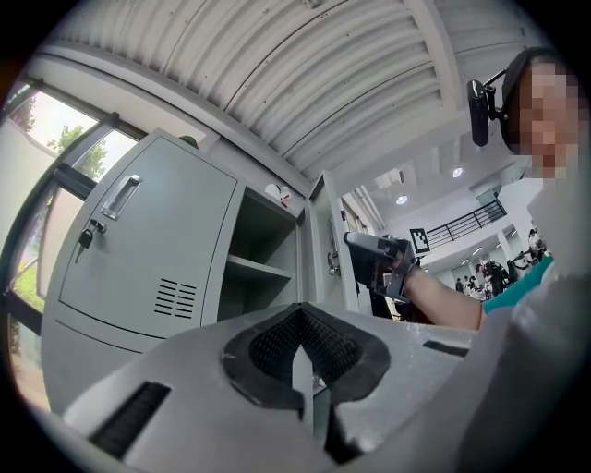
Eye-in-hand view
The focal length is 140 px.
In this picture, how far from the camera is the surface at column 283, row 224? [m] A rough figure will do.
About 0.60 m

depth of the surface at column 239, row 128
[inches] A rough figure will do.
About 40 in

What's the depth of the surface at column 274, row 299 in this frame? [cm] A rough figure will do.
About 52 cm

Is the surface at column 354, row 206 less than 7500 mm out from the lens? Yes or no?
Yes

